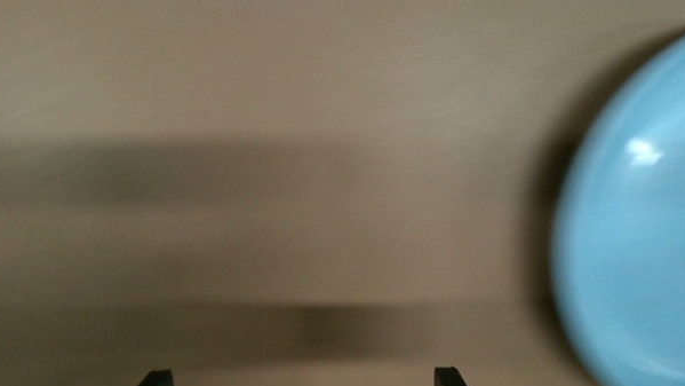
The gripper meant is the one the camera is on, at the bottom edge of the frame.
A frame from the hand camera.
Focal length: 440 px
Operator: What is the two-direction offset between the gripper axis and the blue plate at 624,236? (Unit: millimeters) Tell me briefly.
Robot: It's 154 mm right and 42 mm up.
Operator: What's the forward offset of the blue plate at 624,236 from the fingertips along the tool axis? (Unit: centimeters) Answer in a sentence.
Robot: Ignoring sideways offset, the blue plate at 624,236 is ahead of the fingertips along the gripper's pointing direction by 5.5 cm.
